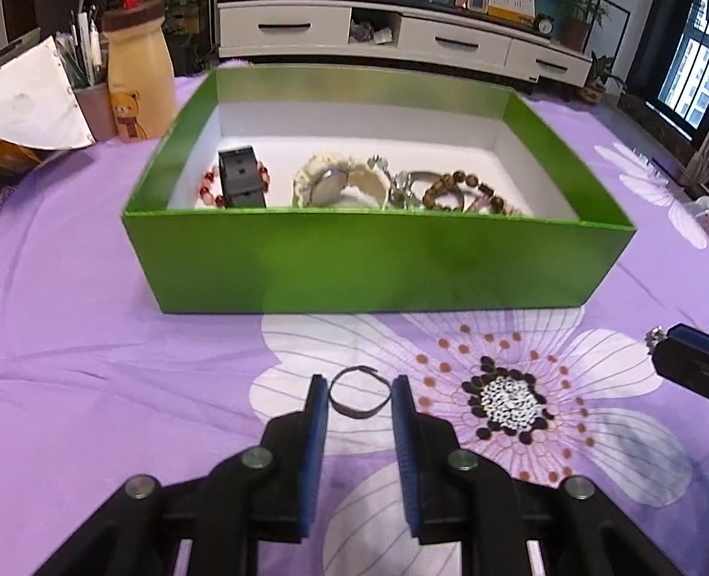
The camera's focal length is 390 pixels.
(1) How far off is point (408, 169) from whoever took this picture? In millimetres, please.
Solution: about 322 millimetres
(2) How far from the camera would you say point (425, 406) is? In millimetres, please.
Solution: about 186 millimetres
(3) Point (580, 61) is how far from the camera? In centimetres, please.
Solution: about 169.5 centimetres
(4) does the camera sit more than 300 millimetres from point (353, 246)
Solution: no
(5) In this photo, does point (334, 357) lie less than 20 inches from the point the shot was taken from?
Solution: yes
